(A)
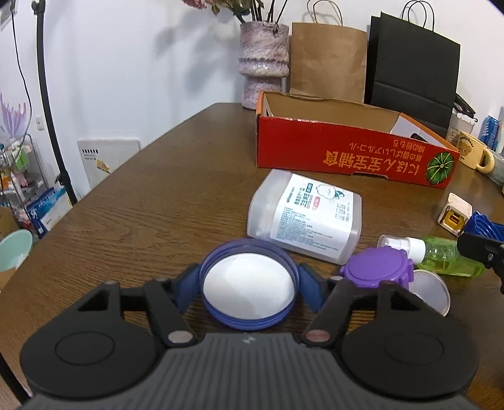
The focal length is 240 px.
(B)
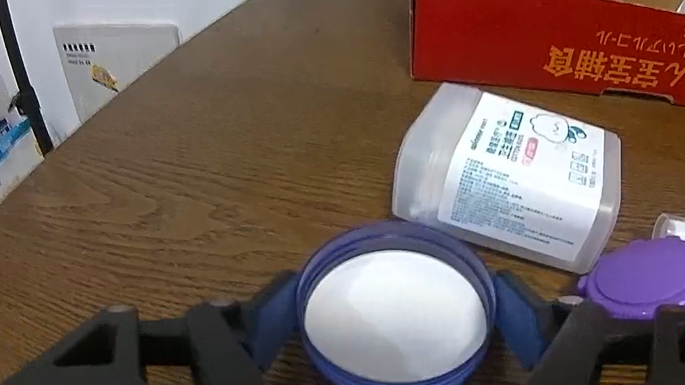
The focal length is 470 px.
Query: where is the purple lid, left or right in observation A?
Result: right
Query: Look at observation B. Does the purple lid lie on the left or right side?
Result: right
